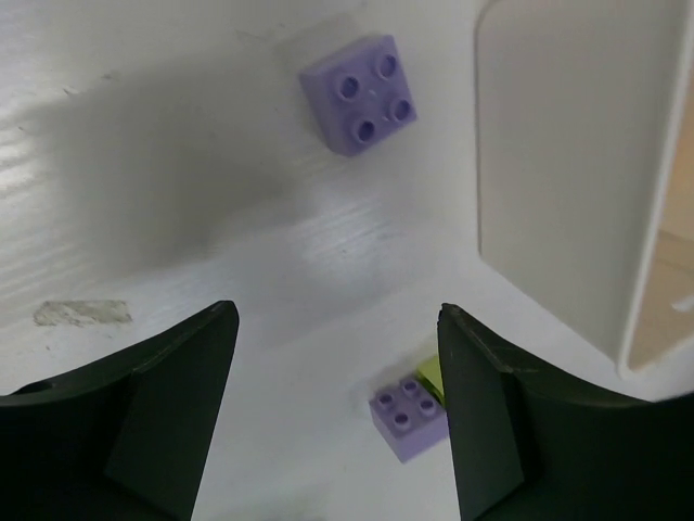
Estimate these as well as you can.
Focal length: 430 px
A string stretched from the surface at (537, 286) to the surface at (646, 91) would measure 9.3 centimetres.
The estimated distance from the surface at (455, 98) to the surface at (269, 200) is 9.4 centimetres.
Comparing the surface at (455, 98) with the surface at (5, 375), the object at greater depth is the surface at (455, 98).
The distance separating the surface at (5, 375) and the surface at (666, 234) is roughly 31.4 centimetres.
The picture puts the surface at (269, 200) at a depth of 16.9 centimetres.
